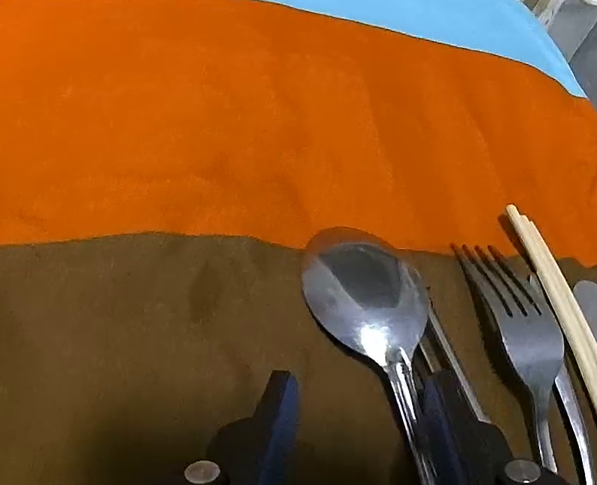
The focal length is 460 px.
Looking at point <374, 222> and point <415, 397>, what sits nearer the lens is point <415, 397>.
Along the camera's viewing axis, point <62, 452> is 10.0 centimeters out.
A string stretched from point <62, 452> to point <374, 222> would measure 12.5 centimeters.
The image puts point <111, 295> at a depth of 12.7 centimeters.
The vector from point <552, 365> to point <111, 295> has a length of 13.8 centimeters.
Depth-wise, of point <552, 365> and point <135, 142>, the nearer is point <552, 365>.
